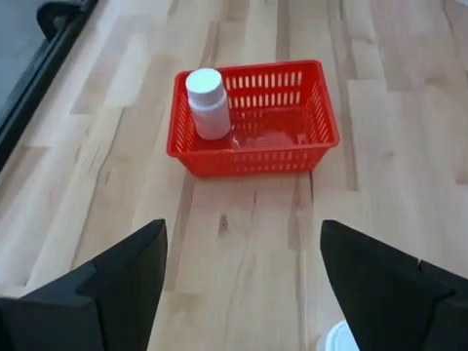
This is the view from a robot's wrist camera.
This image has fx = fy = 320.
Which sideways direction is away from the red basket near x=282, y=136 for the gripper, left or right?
left
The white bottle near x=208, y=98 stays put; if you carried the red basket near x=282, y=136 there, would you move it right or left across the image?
left
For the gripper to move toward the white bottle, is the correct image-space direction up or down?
up
